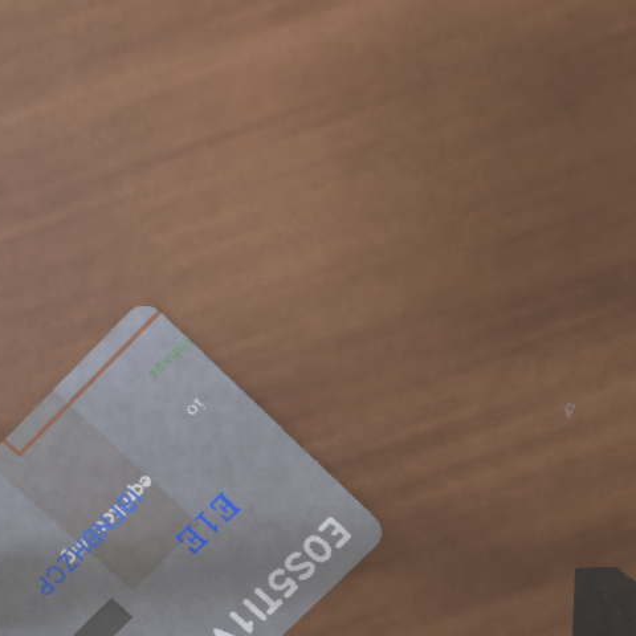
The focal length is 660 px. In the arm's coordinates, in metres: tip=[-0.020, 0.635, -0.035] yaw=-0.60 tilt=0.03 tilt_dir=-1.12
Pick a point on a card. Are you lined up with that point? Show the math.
Card: at (133, 512)
Where the gripper would land: (230, 586)
Offset right in the picture ~ -0.016 m
Offset up in the picture ~ 0.012 m
Picture right, in the arm's axes = (cos(yaw), sin(yaw)) = (cos(-0.60), sin(-0.60)) = (0.825, -0.565)
Picture up, in the arm's axes = (-sin(yaw), cos(yaw)) = (0.565, 0.825)
Move = offset right * picture right + offset up * picture up = -0.016 * (0.825, -0.565) + 0.012 * (0.565, 0.825) = (-0.006, 0.019) m
New position = tip + move = (-0.020, 0.635) + (-0.006, 0.019) = (-0.026, 0.654) m
Distance to move = sqrt((-0.006)**2 + 0.019**2) = 0.01992 m
Lined up (within 0.02 m)? 0.01992 < 0.02, so yes
